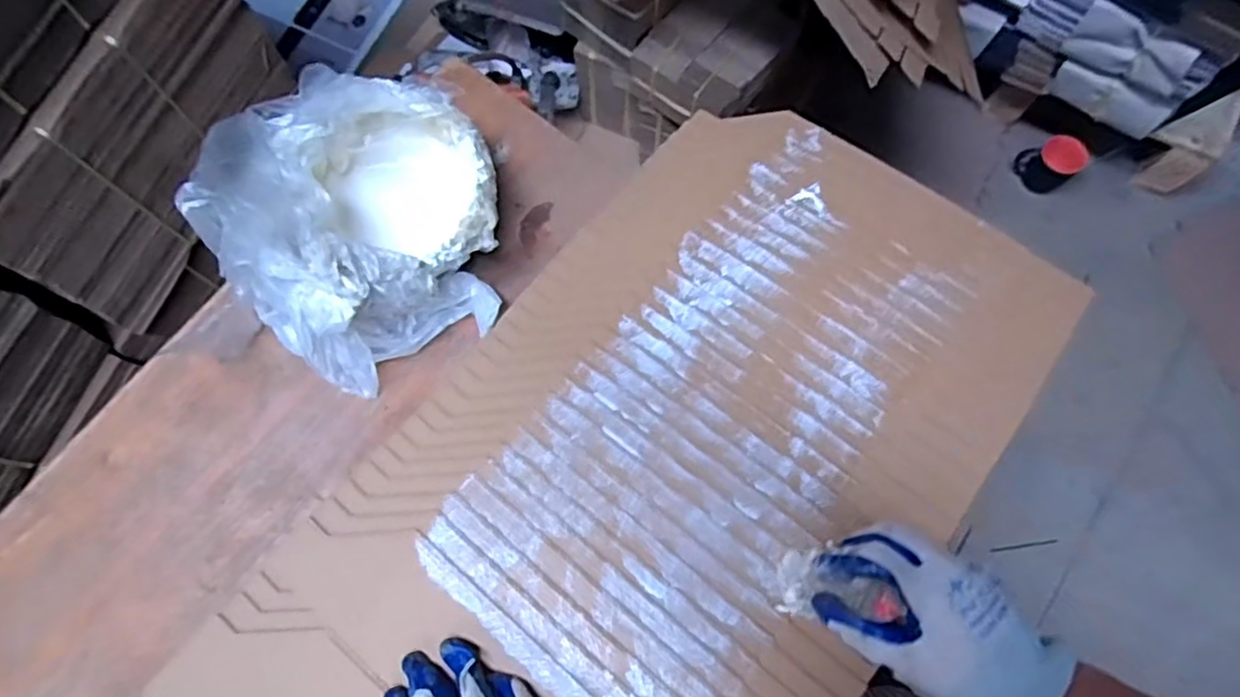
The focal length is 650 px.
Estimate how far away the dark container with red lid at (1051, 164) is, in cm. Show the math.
Edges: (1019, 181), (1085, 145)
Real span: about 15.9 cm
Span in pixels = sqrt((1085 - 1019)^2 + (181 - 145)^2) = 75 px
Distance from the camera = focal length * real span / span in pixels = 650 * 15.9 / 75 = 137.8 cm
